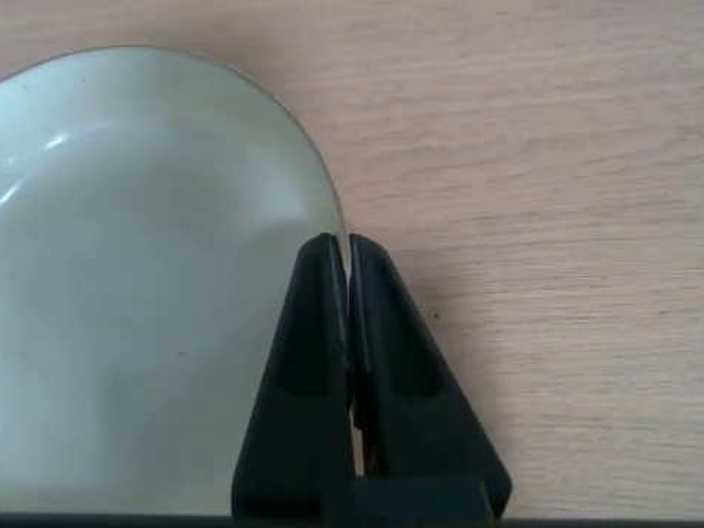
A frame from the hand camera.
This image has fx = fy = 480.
Please report the distance between the lens and the point at (226, 421). No need to be exact. Use a full sentence.
=> From the lens, the point at (226, 421) is about 142 mm away.
Please report the distance between the lens and the point at (49, 480). No need to be exact. Use a full sentence.
=> From the lens, the point at (49, 480) is about 140 mm away.
Please report the distance between the lens and the point at (192, 440). No need to be exact. Use a full sentence.
=> From the lens, the point at (192, 440) is about 142 mm away.
Please report the distance between the lens and the point at (85, 467). No need to be exact. Use a full sentence.
=> From the lens, the point at (85, 467) is about 141 mm away.
